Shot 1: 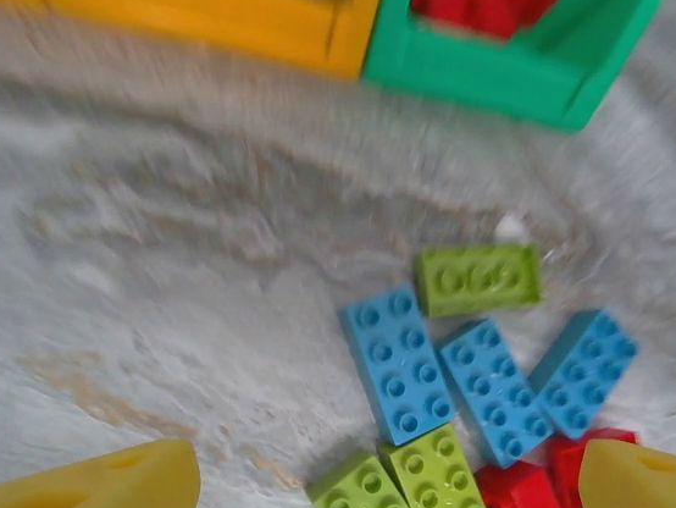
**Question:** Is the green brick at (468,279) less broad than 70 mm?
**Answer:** yes

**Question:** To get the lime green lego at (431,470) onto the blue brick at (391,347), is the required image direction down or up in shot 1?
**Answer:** up

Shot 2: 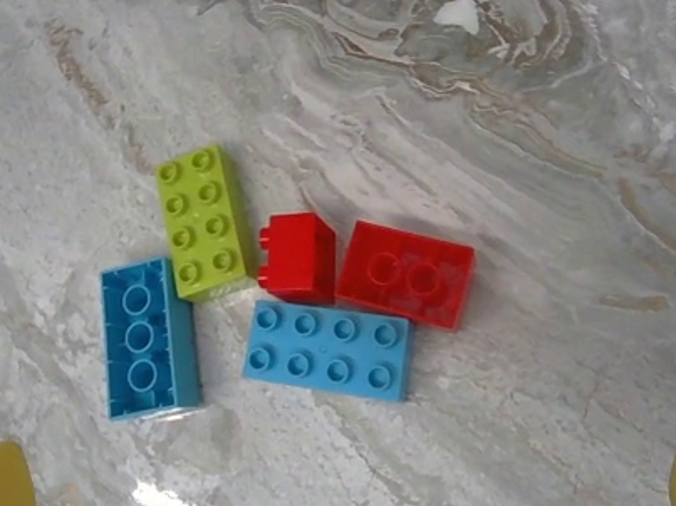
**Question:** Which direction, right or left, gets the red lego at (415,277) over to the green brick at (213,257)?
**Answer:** left

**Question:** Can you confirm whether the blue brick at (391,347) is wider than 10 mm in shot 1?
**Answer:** yes

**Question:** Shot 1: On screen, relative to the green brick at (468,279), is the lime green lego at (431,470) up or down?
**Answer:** down

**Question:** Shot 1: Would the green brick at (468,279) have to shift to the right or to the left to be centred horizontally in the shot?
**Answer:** left

